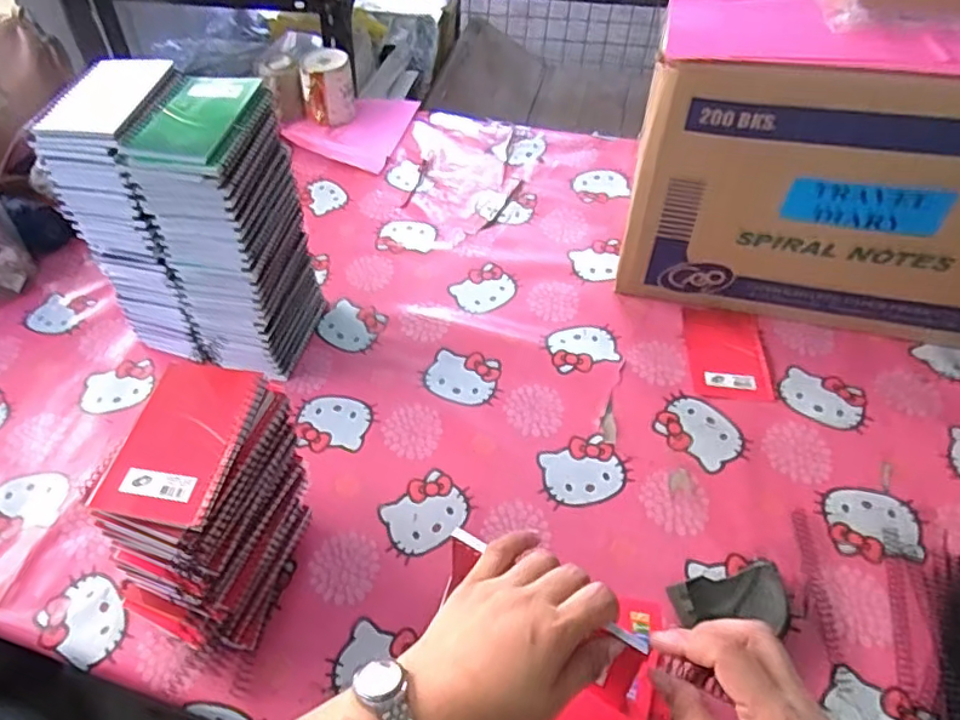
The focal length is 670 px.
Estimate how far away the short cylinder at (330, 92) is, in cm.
109.4
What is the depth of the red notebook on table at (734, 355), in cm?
74.8
